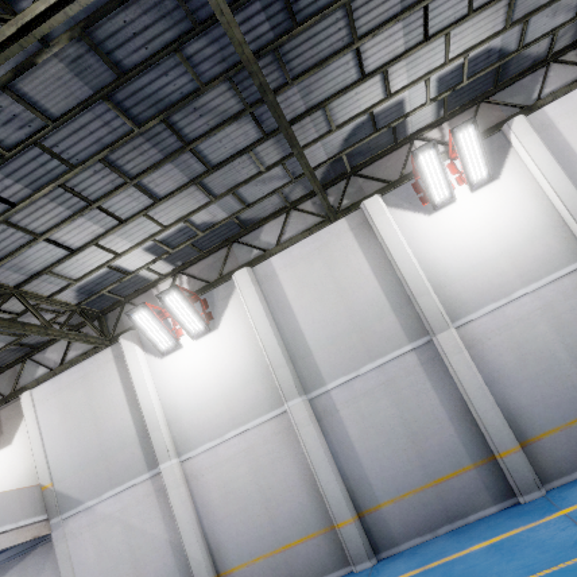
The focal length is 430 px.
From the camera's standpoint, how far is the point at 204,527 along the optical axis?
1077cm

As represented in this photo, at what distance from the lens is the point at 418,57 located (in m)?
9.43

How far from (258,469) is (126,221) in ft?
22.3

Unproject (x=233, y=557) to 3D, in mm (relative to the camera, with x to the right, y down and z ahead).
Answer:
(-1335, 6702, 10328)

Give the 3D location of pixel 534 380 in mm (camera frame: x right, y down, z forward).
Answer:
(5555, 2095, 9188)

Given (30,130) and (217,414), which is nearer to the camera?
(30,130)

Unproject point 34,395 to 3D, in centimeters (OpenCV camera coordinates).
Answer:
(-770, 334, 1355)

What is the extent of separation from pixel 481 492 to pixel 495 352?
10.3 feet

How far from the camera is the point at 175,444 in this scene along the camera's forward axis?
1162 cm

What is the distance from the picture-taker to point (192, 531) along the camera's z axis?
418 inches

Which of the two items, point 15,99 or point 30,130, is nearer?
point 15,99

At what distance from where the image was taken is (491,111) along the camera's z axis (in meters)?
11.2

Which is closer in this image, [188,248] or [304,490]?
[304,490]

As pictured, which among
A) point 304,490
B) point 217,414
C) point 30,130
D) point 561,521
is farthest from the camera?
point 217,414

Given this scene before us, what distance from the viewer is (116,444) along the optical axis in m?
12.2

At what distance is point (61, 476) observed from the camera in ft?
41.1

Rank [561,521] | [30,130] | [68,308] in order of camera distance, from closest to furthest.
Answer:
[561,521] → [30,130] → [68,308]

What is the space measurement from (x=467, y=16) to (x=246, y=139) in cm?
509

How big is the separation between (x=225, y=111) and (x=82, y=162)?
2834 millimetres

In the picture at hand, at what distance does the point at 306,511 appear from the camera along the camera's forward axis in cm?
1005

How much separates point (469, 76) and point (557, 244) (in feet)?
15.0

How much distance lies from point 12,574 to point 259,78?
1477cm

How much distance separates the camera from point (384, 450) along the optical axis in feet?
32.3
